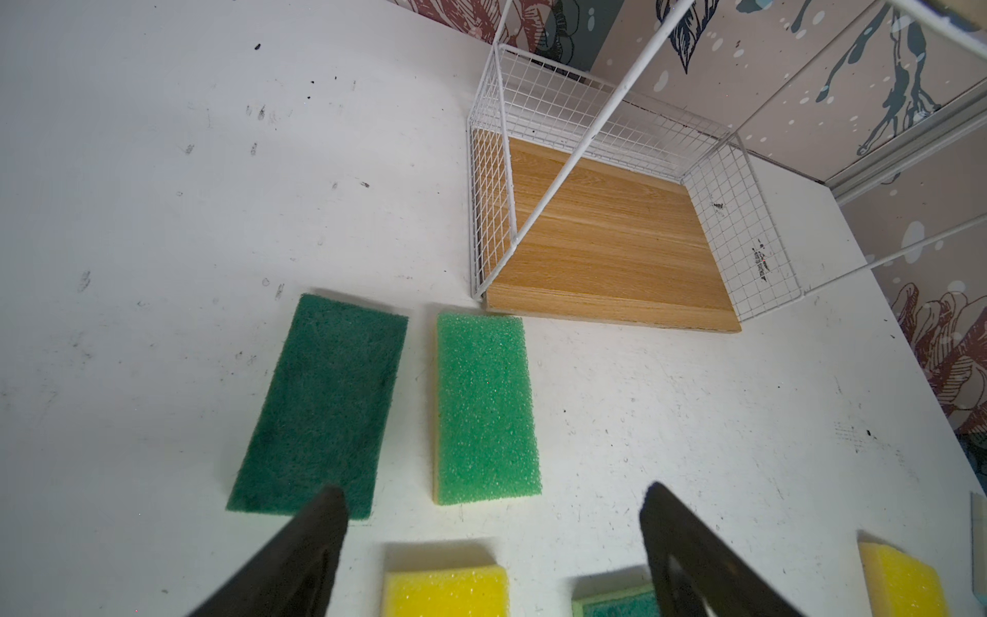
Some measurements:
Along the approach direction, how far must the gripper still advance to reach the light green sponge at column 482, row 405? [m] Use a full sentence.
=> The gripper's remaining advance to be level with the light green sponge at column 482, row 405 is 0.118 m.
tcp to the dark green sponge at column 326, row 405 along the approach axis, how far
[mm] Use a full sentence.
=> The approach-axis offset between the TCP and the dark green sponge at column 326, row 405 is 92 mm.
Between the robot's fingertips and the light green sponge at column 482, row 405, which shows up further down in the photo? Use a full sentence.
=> In the photo, the robot's fingertips appear further down.
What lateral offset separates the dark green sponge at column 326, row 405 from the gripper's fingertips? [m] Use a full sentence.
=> The off-center distance of the dark green sponge at column 326, row 405 from the gripper centerline is 0.093 m to the left.
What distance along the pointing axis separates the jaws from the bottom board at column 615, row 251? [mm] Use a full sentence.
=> The approach-axis offset between the TCP and the bottom board at column 615, row 251 is 271 mm.
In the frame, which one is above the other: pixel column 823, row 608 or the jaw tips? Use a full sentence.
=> In the frame, the jaw tips are above pixel column 823, row 608.
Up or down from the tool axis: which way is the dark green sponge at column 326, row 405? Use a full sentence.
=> In the tool frame, pointing straight at the dark green sponge at column 326, row 405 requires the gripper to move down.
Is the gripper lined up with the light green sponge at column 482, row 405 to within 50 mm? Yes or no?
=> No.
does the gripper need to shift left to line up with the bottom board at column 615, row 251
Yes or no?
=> No.
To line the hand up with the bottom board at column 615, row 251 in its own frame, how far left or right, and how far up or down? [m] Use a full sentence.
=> To line the gripper up with the bottom board at column 615, row 251 in its own frame, it should move 0.129 m to the right and 0.028 m down.
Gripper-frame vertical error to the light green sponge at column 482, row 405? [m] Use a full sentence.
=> The up/down move of the end effector in its own frame that lines it up with the light green sponge at column 482, row 405 is 0.076 m down.
